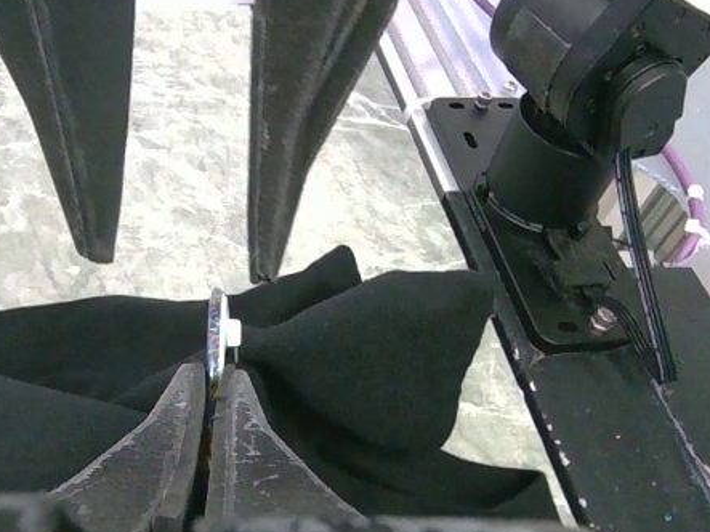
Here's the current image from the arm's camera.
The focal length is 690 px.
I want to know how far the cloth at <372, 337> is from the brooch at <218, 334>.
about 145 mm
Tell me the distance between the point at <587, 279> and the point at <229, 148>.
about 217 mm
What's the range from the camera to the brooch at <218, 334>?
about 148 mm
